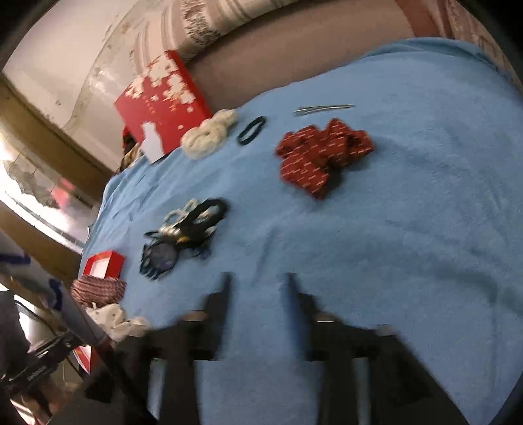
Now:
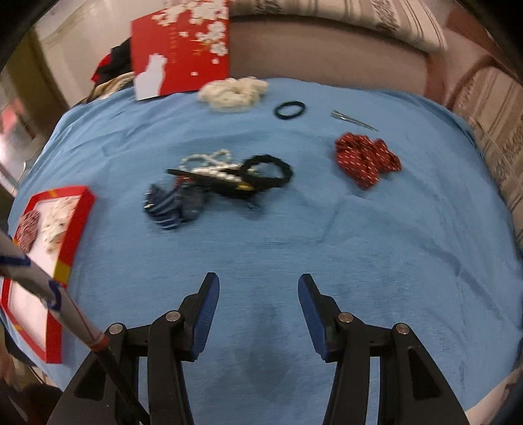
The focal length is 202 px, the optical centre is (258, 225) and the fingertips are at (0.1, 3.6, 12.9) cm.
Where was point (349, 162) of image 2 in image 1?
[290, 172]
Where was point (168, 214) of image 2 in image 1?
[147, 269]
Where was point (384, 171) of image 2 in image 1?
[348, 161]
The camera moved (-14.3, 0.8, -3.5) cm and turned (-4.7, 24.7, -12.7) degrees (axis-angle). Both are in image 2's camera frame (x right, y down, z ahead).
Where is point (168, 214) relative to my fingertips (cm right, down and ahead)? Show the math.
Match in image 1: (147, 269)
Lens distortion: too large to triangulate
Depth by eye ≈ 18.8 cm
Right of the camera ≈ -9.0 cm
Down from the camera ≈ -1.1 cm
Offset = (right, down, depth) − fingertips = (-9.0, -1.1, 18.8) − (0.1, 3.6, 12.9) = (-9.1, -4.7, 5.9) cm
Between the fingers? no
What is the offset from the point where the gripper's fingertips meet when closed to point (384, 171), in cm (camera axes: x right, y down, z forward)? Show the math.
Match in image 1: (348, 161)
Lens distortion: too large to triangulate
Depth by eye ≈ 21.3 cm
Right of the camera ≈ 16.1 cm
Down from the camera ≈ -6.9 cm
Offset = (right, down, depth) − fingertips = (16.1, -6.9, 21.3) − (0.1, 3.6, 12.9) = (16.0, -10.5, 8.4) cm
Between the fingers? no
